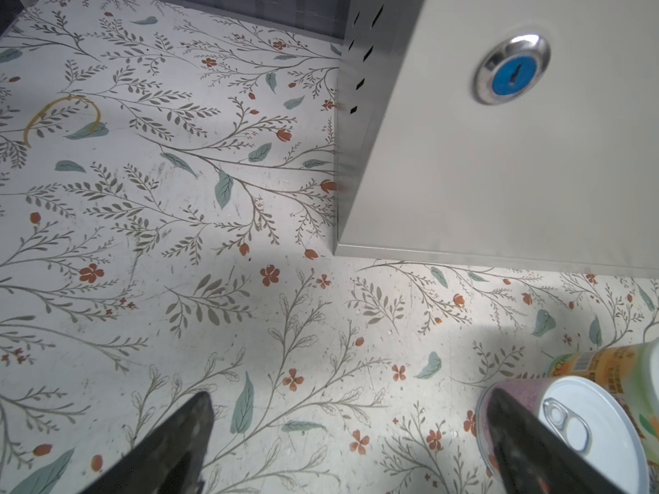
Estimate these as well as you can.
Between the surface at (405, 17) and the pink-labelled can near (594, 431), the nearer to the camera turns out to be the surface at (405, 17).
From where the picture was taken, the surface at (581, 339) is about 10.1 inches away.
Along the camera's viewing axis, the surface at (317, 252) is 10.0 inches out.
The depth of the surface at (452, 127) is 5.1 inches.
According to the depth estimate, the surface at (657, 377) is 6.2 inches from the camera.
